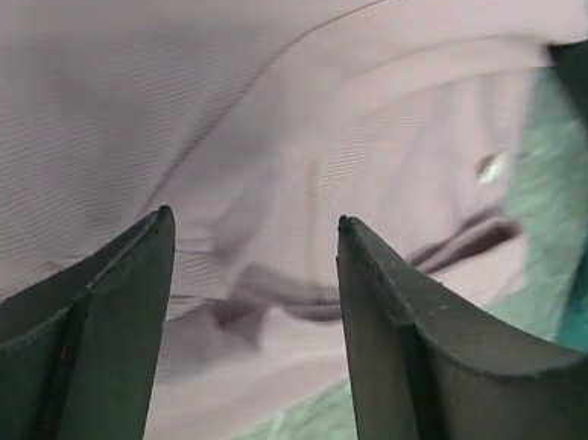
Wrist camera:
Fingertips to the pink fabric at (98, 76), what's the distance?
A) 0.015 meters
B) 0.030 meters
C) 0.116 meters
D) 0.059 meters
D
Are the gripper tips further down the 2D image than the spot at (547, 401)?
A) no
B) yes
A
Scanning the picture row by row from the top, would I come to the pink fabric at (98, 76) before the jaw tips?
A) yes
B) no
A
